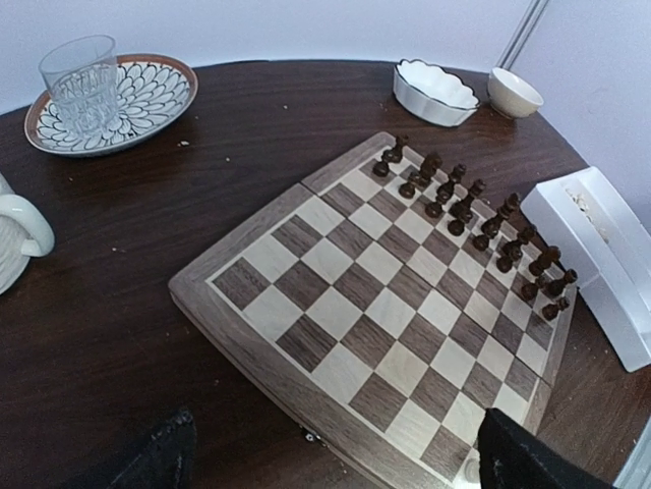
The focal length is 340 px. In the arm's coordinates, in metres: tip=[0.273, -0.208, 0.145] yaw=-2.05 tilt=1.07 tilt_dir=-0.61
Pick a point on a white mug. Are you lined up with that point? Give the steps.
White mug: at (35, 233)
Spot straight below the gripper: (291, 452)
Error right in the image ≈ -0.209 m
Error up in the image ≈ 0.108 m
Image right, in the arm's axes = (cos(yaw), sin(yaw)) = (cos(-2.05), sin(-2.05)) = (-0.461, -0.887)
Image up, in the arm's axes = (-sin(yaw), cos(yaw)) = (0.887, -0.461)
Move = error right * image right + error up * image up = -0.209 * (-0.461, -0.887) + 0.108 * (0.887, -0.461) = (0.192, 0.136) m
Target = tip + move = (0.273, -0.208) + (0.192, 0.136) = (0.465, -0.072) m
Distance to move = sqrt(0.192^2 + 0.136^2) = 0.235 m
Lined up (within 0.02 m)? 0.235 >= 0.02, so no
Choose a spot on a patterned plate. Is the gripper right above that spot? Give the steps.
Patterned plate: at (157, 86)
Spot straight below the gripper: (291, 452)
Error right in the image ≈ -0.207 m
Error up in the image ≈ 0.364 m
Image right, in the arm's axes = (cos(yaw), sin(yaw)) = (cos(-2.05), sin(-2.05)) = (-0.461, -0.887)
Image up, in the arm's axes = (-sin(yaw), cos(yaw)) = (0.887, -0.461)
Move = error right * image right + error up * image up = -0.207 * (-0.461, -0.887) + 0.364 * (0.887, -0.461) = (0.418, 0.016) m
Target = tip + move = (0.273, -0.208) + (0.418, 0.016) = (0.691, -0.192) m
Distance to move = sqrt(0.418^2 + 0.016^2) = 0.418 m
Lined up (within 0.02 m)? 0.418 >= 0.02, so no
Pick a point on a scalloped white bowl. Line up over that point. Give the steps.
Scalloped white bowl: at (419, 92)
Spot straight below the gripper: (291, 452)
Error right in the image ≈ 0.131 m
Error up in the image ≈ 0.415 m
Image right, in the arm's axes = (cos(yaw), sin(yaw)) = (cos(-2.05), sin(-2.05)) = (-0.461, -0.887)
Image up, in the arm's axes = (-sin(yaw), cos(yaw)) = (0.887, -0.461)
Move = error right * image right + error up * image up = 0.131 * (-0.461, -0.887) + 0.415 * (0.887, -0.461) = (0.308, -0.308) m
Target = tip + move = (0.273, -0.208) + (0.308, -0.308) = (0.581, -0.516) m
Distance to move = sqrt(0.308^2 + (-0.308)^2) = 0.436 m
Already lined up (within 0.02 m)? 0.436 >= 0.02, so no
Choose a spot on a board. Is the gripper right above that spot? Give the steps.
Board: at (382, 330)
Spot straight below the gripper: (291, 452)
Error right in the image ≈ 0.058 m
Error up in the image ≈ 0.084 m
Image right, in the arm's axes = (cos(yaw), sin(yaw)) = (cos(-2.05), sin(-2.05)) = (-0.461, -0.887)
Image up, in the arm's axes = (-sin(yaw), cos(yaw)) = (0.887, -0.461)
Move = error right * image right + error up * image up = 0.058 * (-0.461, -0.887) + 0.084 * (0.887, -0.461) = (0.048, -0.090) m
Target = tip + move = (0.273, -0.208) + (0.048, -0.090) = (0.321, -0.298) m
Distance to move = sqrt(0.048^2 + (-0.090)^2) = 0.102 m
Lined up (within 0.02 m)? 0.102 >= 0.02, so no
